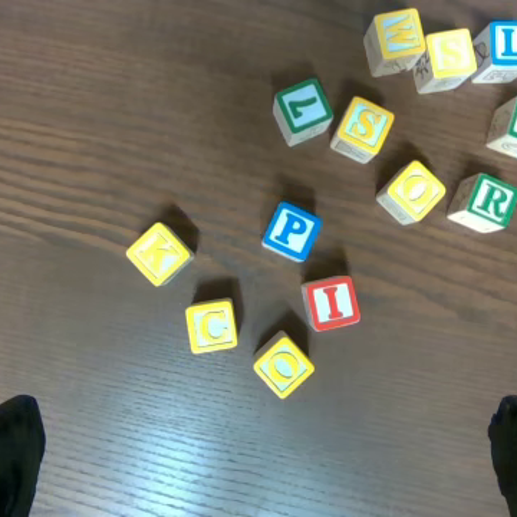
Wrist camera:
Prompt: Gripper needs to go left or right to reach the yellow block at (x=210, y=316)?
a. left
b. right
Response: a

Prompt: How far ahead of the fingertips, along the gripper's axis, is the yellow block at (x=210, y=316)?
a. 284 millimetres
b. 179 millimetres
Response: b

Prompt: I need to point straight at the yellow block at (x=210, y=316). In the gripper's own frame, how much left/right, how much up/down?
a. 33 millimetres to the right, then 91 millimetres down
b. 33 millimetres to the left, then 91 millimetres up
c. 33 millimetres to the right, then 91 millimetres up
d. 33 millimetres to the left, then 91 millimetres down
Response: d

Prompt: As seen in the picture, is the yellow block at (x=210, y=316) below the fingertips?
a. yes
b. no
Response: b

